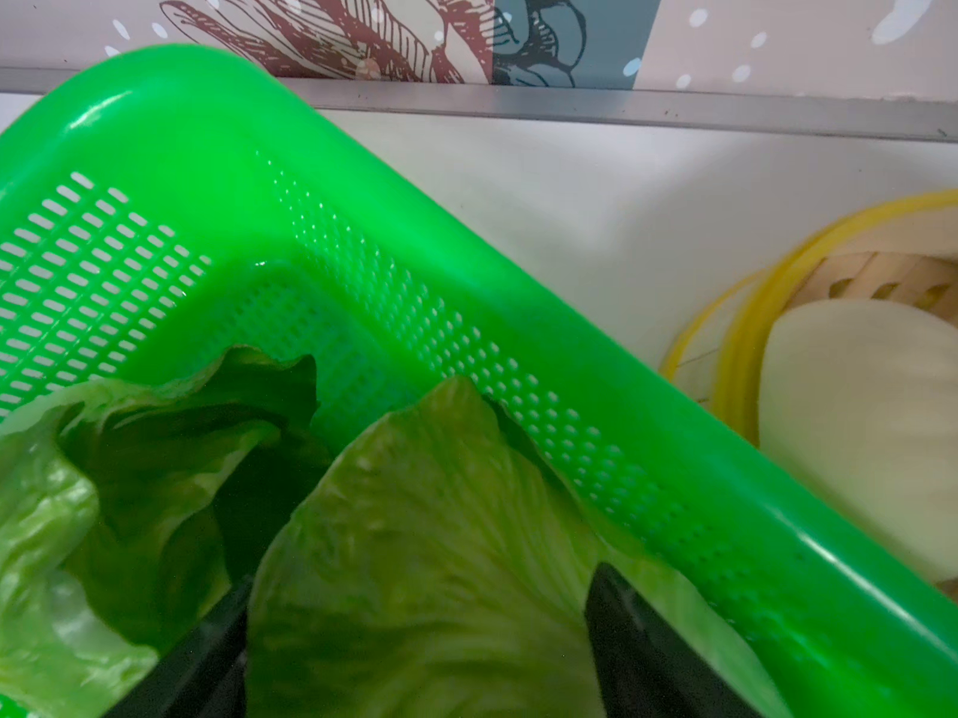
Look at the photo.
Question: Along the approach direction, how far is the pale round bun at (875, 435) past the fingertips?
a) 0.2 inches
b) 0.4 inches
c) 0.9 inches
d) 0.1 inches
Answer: c) 0.9 inches

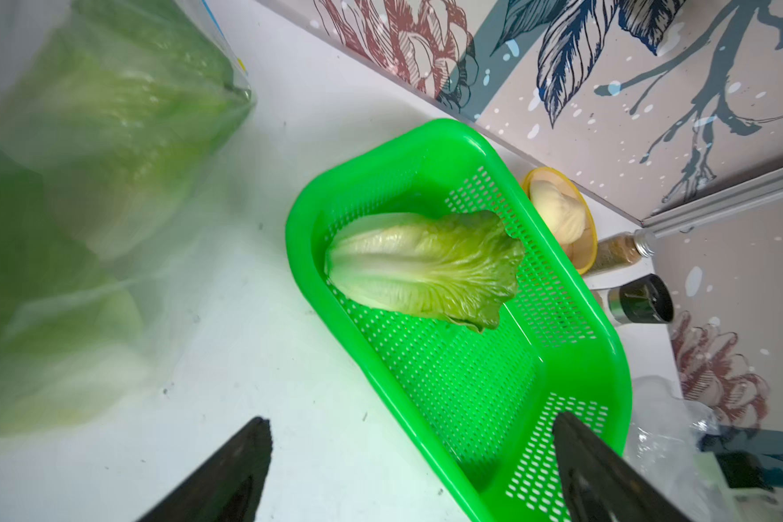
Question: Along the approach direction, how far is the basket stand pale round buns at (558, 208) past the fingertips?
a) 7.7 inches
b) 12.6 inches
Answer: b) 12.6 inches

